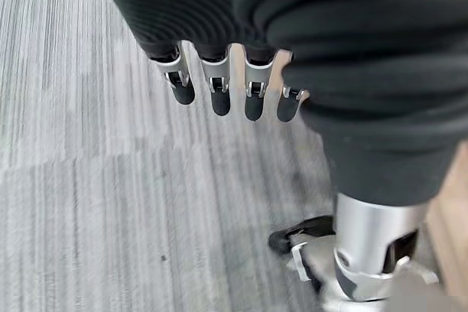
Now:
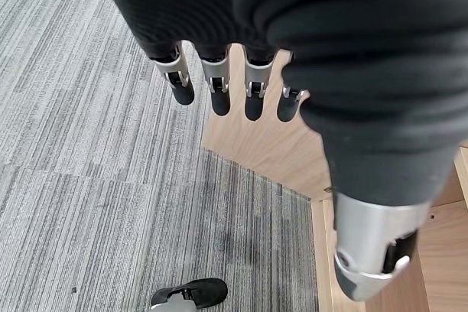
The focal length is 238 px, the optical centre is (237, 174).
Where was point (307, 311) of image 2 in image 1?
hidden
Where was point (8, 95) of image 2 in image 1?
[40, 95]
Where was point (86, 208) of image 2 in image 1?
[148, 181]
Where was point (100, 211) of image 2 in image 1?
[162, 181]
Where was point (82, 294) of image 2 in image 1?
[172, 261]
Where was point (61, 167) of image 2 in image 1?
[111, 149]
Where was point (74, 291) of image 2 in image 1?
[164, 259]
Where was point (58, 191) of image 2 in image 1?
[117, 172]
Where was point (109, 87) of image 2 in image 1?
[125, 56]
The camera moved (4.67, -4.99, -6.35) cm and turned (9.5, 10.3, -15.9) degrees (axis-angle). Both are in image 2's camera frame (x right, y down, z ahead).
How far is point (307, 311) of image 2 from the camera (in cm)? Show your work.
Match in image 1: hidden, so can't triangulate
Estimated depth ≈ 67.1 cm
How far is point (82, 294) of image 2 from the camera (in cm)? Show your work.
Match in image 1: (172, 261)
Lens distortion: small
Corrected for the turn = (172, 261) rotated by (-9.5, -10.3, 15.9) degrees = (85, 286)
Parallax in y = 286 − 294 = -8 px, too small to triangulate
Estimated depth ≈ 54.1 cm
